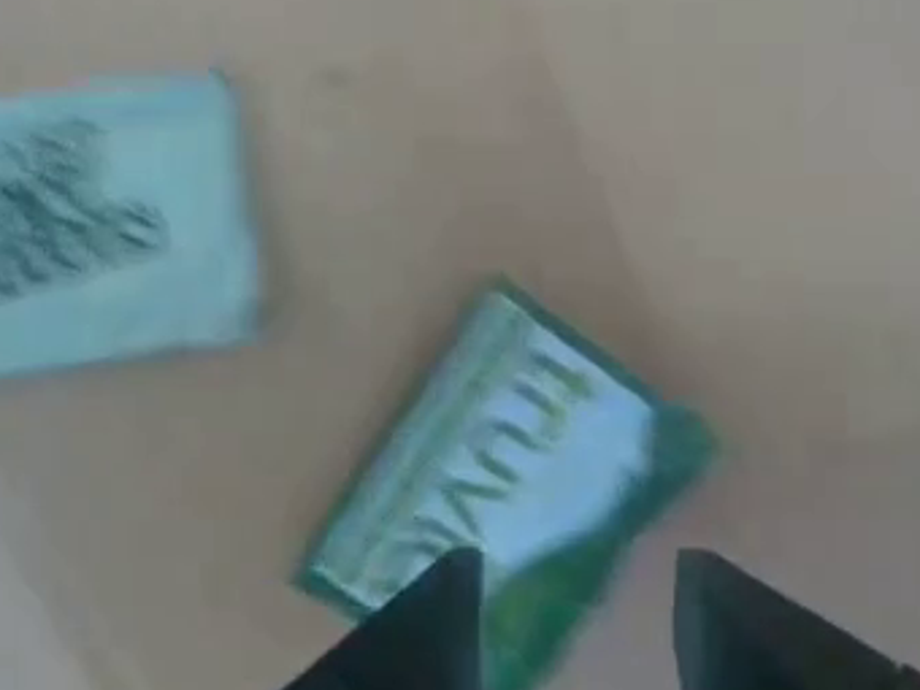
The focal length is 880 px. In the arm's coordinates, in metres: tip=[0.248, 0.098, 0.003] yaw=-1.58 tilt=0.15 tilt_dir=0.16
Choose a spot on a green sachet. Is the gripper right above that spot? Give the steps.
Green sachet: at (534, 461)
Spot straight below the gripper: (577, 557)
Offset right in the picture ≈ -0.006 m
Offset up in the picture ≈ 0.013 m
Picture right, in the arm's axes = (cos(yaw), sin(yaw)) = (cos(-1.58), sin(-1.58)) = (-0.009, -1.000)
Picture up, in the arm's axes = (-sin(yaw), cos(yaw)) = (1.000, -0.009)
Move = offset right × picture right + offset up × picture up = -0.006 × (-0.009, -1.000) + 0.013 × (1.000, -0.009) = (0.013, 0.006) m
New position = tip + move = (0.248, 0.098) + (0.013, 0.006) = (0.261, 0.104) m
Length of the move = √(0.013² + 0.006²) = 0.014 m
Lined up (within 0.02 m)? 0.014 < 0.02, so yes
